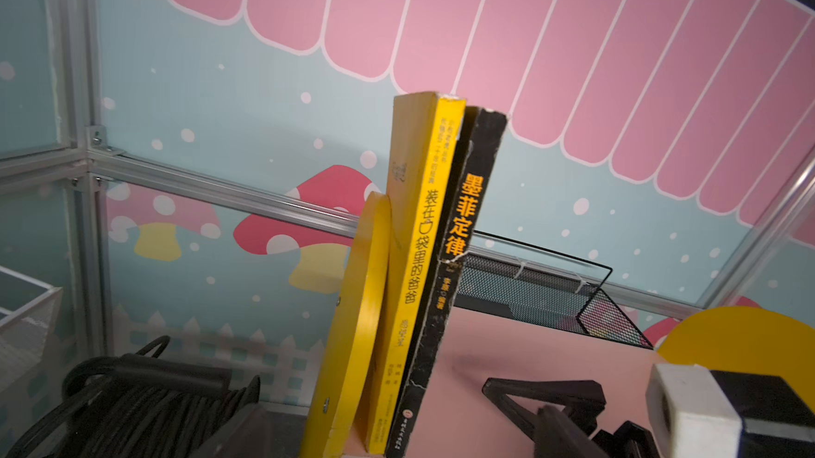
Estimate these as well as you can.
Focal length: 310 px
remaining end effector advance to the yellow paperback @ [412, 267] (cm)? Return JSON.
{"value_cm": 7.6}
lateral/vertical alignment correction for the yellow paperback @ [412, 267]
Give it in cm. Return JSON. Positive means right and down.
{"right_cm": 0.8, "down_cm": -0.8}
